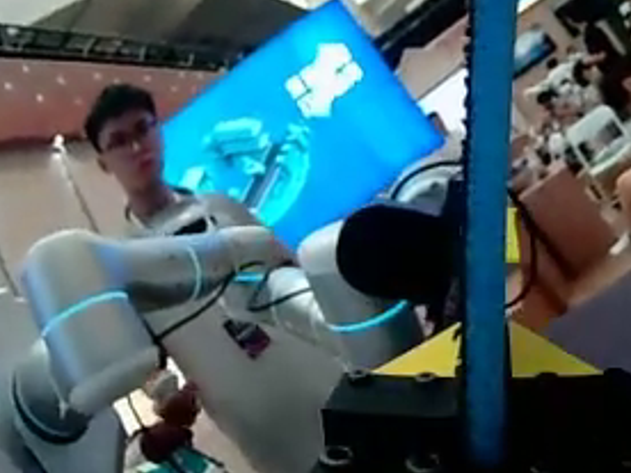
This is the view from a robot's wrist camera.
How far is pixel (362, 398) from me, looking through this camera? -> About 0.081 m
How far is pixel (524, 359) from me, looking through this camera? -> About 0.093 m
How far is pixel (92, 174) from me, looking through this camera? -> About 3.322 m
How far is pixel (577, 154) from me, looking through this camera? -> About 3.438 m
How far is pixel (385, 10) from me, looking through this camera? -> About 6.493 m
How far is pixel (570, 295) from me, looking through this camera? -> About 2.554 m
